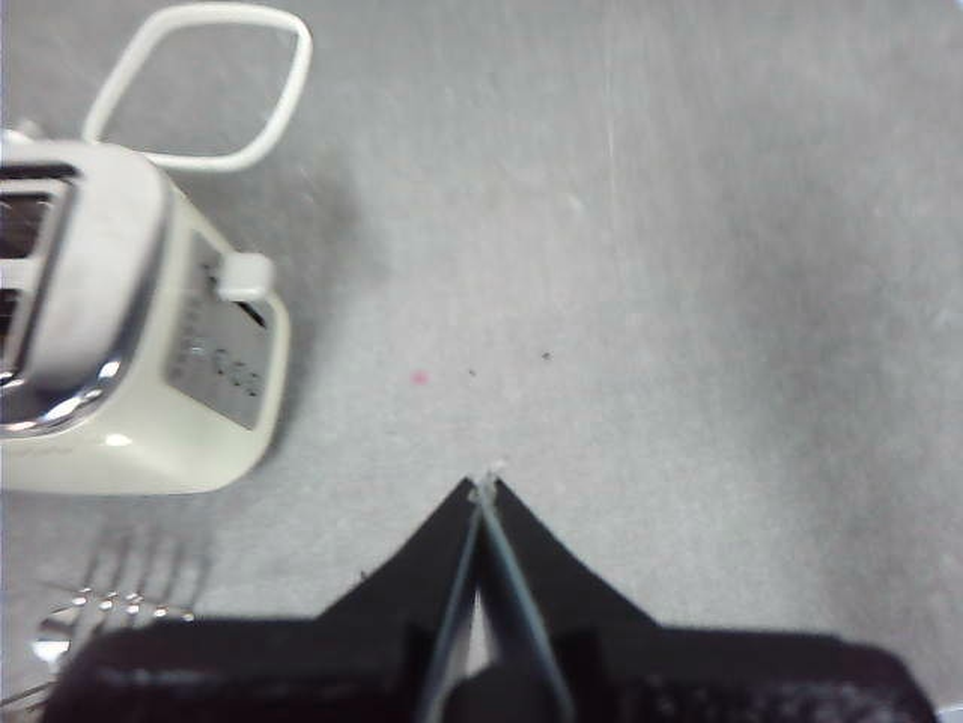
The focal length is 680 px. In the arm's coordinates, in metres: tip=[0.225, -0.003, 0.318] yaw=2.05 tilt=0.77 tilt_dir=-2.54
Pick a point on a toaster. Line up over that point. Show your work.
Toaster: pixel (145, 332)
Spot straight below the gripper: (546, 592)
Error right in the image ≈ -0.173 m
Error up in the image ≈ 0.101 m
Image right, in the arm's axes = (cos(yaw), sin(yaw)) = (cos(2.05), sin(2.05)) = (-0.461, 0.887)
Image up, in the arm's axes = (-sin(yaw), cos(yaw)) = (-0.887, -0.461)
Move = error right × image right + error up × image up = -0.173 × (-0.461, 0.887) + 0.101 × (-0.887, -0.461) = (-0.010, -0.200) m
Target = tip + move = (0.225, -0.003) + (-0.010, -0.200) = (0.215, -0.203) m
Length of the move = √((-0.010)² + (-0.200)²) = 0.200 m
Lined up before moving (within 0.02 m)? 0.200 ≥ 0.02, so no
